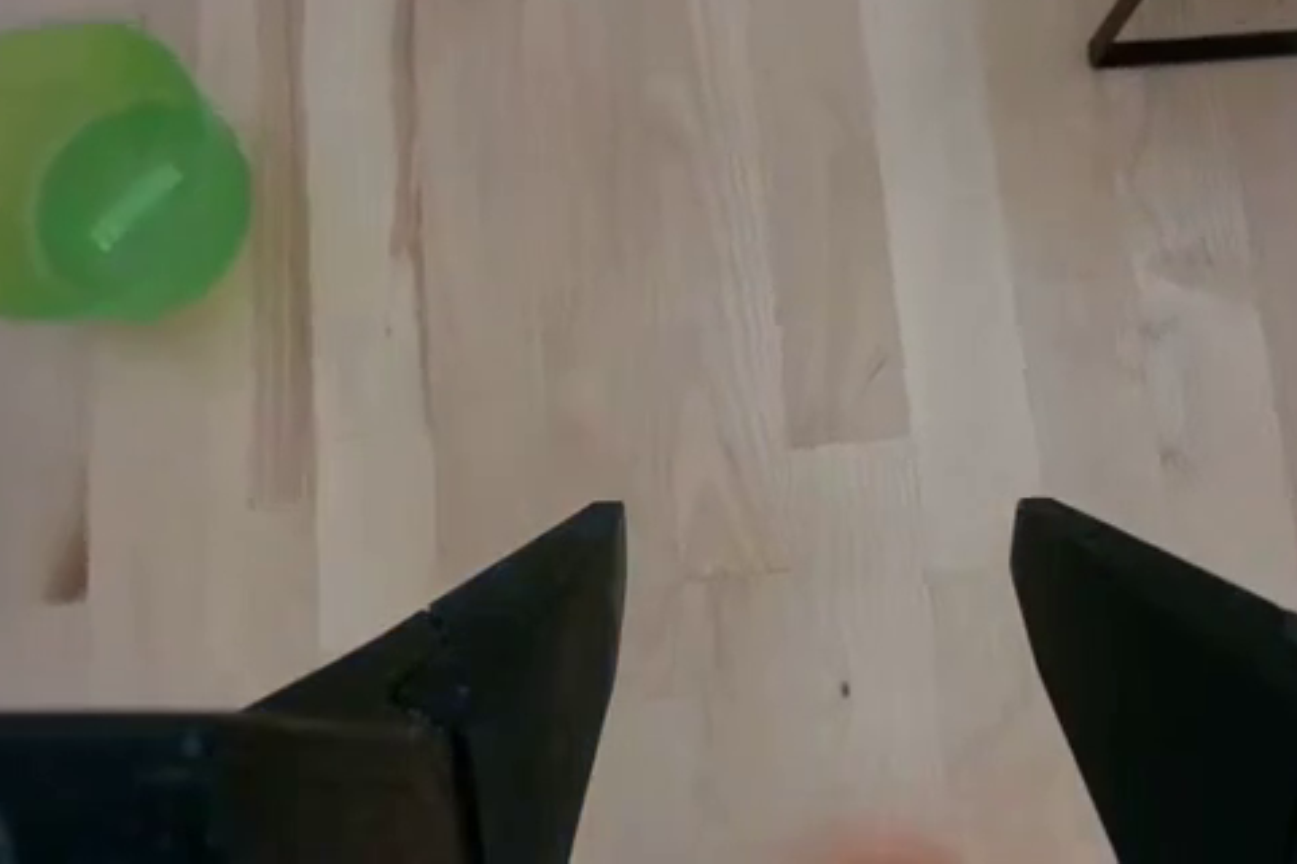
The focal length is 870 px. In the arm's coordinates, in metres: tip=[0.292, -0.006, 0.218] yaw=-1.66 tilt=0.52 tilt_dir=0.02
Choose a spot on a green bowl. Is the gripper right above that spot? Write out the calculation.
Green bowl: at (73, 173)
Spot straight below the gripper: (801, 528)
Gap right in the image ≈ -0.298 m
Gap up in the image ≈ 0.144 m
Image right, in the arm's axes = (cos(yaw), sin(yaw)) = (cos(-1.66), sin(-1.66)) = (-0.089, -0.996)
Image up, in the arm's axes = (-sin(yaw), cos(yaw)) = (0.996, -0.089)
Move = gap right · image right + gap up · image up = -0.298 · (-0.089, -0.996) + 0.144 · (0.996, -0.089) = (0.170, 0.284) m
New position = tip + move = (0.292, -0.006) + (0.170, 0.284) = (0.462, 0.278) m
Distance to move = √(0.170² + 0.284²) = 0.331 m
Lined up (within 0.02 m)? 0.331 ≥ 0.02, so no
